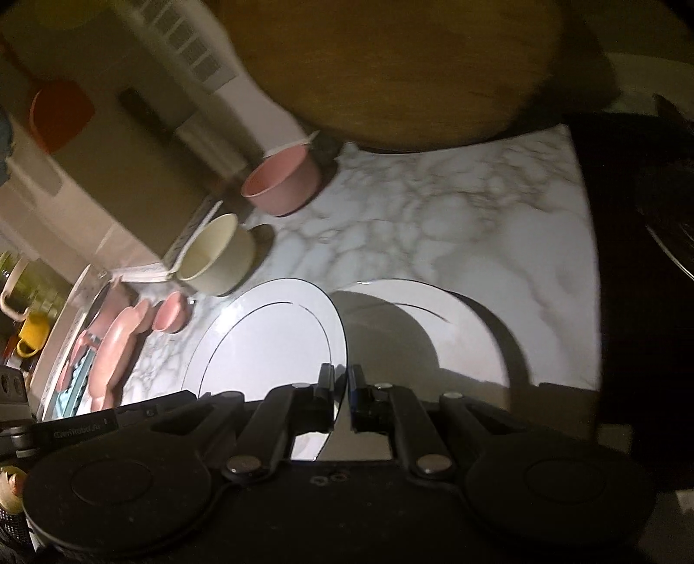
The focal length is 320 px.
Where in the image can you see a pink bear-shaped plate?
(117, 352)

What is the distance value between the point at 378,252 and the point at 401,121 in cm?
17.6

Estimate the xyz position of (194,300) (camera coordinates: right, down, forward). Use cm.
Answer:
(-22.4, 0.8, 46.4)

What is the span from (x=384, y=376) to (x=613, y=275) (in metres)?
0.19

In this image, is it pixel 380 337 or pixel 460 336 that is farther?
pixel 380 337

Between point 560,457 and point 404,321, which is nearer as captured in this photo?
point 560,457

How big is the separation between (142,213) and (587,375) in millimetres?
535

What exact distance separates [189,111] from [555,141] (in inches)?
20.89

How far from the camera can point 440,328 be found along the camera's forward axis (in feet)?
0.70

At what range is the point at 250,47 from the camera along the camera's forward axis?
30.6 centimetres

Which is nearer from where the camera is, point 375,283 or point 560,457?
point 560,457

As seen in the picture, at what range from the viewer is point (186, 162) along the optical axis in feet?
1.45

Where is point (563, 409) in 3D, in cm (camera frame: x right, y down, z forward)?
(14.0, 7.2, 15.9)

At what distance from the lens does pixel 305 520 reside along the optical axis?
1.68 inches

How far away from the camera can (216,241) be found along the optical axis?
464 millimetres

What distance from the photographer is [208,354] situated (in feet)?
0.69

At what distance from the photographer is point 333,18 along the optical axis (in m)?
0.25

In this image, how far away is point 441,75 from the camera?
0.28 meters
